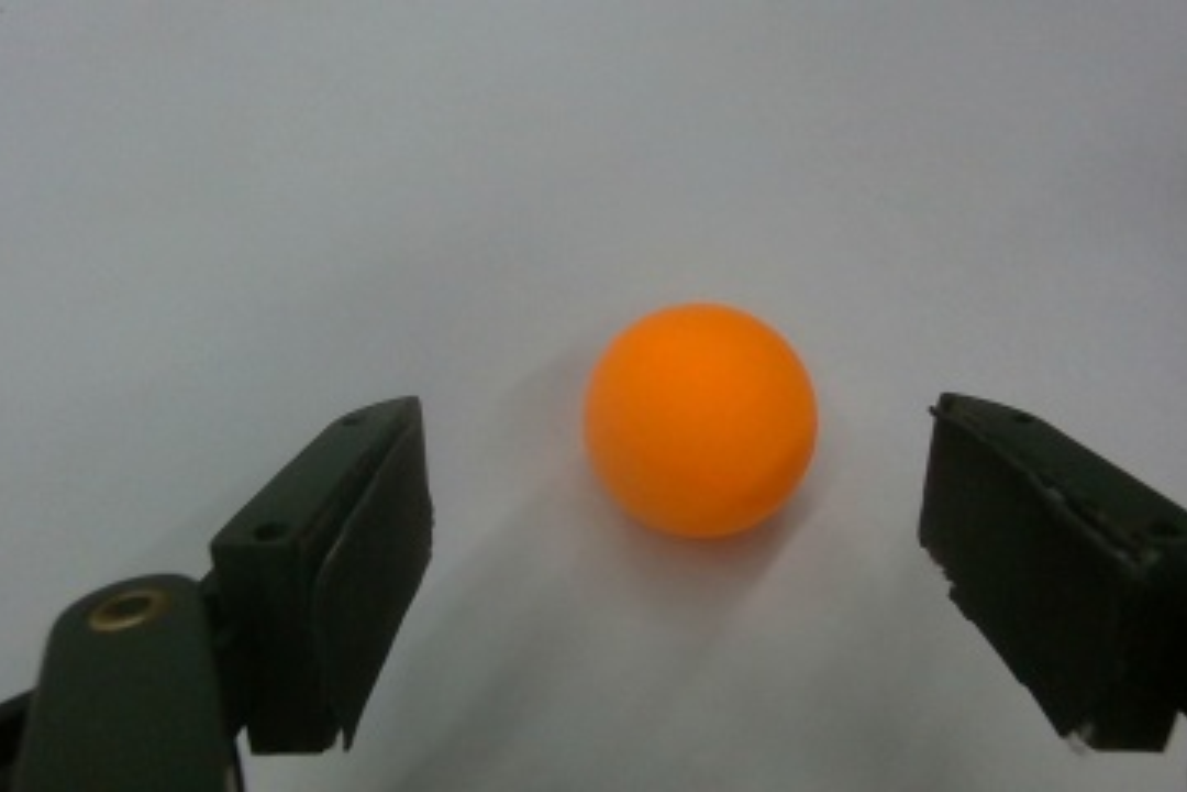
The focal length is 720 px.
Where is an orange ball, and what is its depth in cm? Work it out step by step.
Position in the image: (700, 417)
Edge pixels: (700, 305), (700, 539)
Apparent size = 539 − 305 = 234 px
Physical size ≈ 3.8 cm
Distance = focal length × physical size / apparent size = 720 × 3.8 / 234 = 11.7 cm
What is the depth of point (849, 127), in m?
0.209
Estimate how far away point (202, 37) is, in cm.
20.2
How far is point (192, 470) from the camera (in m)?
0.131
